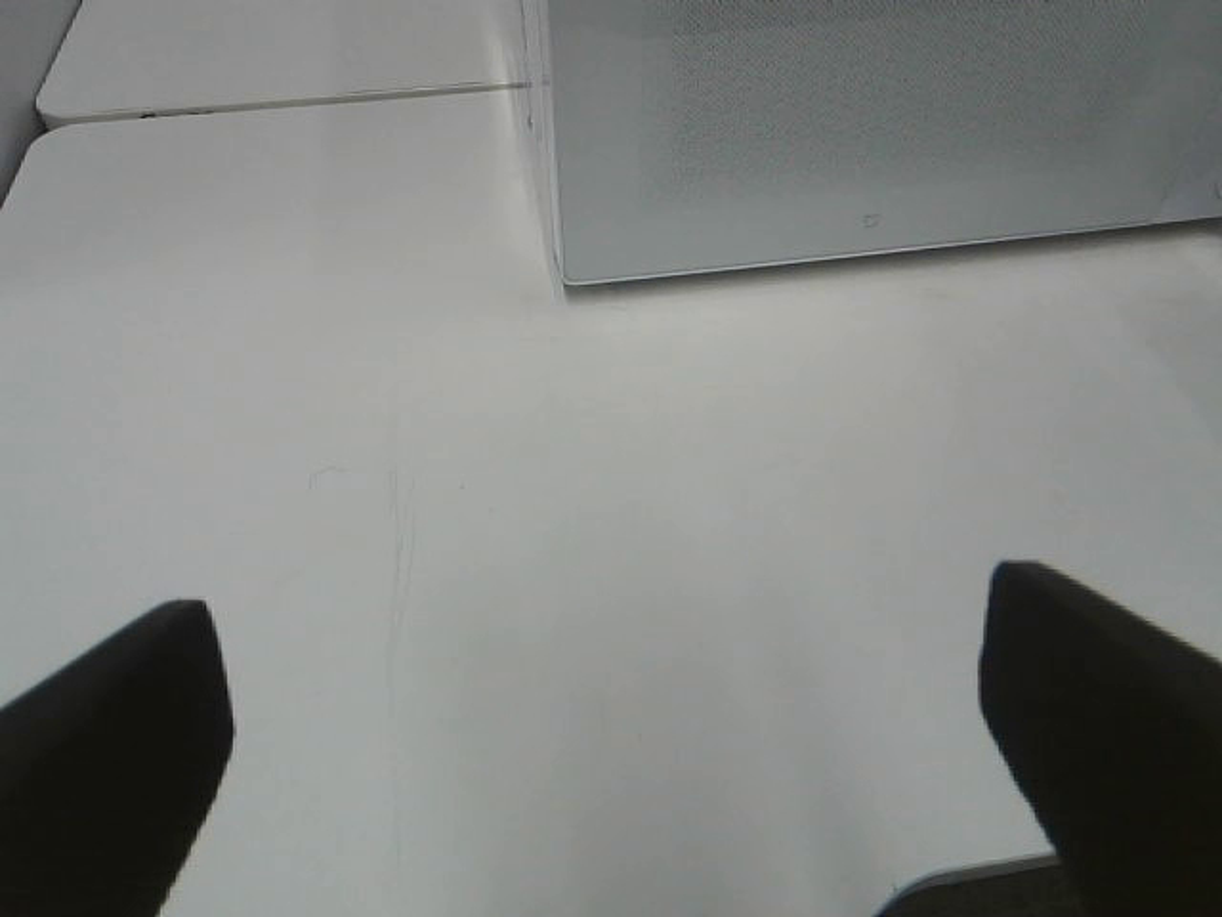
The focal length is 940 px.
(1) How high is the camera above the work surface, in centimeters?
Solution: 36.0cm
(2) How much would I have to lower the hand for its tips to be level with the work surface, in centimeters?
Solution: 24.8cm
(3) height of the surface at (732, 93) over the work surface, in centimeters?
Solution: 12.8cm
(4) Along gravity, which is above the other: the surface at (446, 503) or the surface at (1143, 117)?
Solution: The surface at (1143, 117)
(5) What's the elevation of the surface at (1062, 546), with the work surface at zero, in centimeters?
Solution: 0.0cm
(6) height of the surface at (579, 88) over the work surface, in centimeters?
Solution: 13.8cm
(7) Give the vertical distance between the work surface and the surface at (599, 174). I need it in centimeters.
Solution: 9.3cm
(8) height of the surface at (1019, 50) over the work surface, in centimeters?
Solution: 13.7cm
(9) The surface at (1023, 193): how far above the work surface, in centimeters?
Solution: 5.1cm
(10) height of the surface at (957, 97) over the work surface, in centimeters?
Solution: 11.4cm
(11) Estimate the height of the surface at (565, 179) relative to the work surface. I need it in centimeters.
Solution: 8.7cm
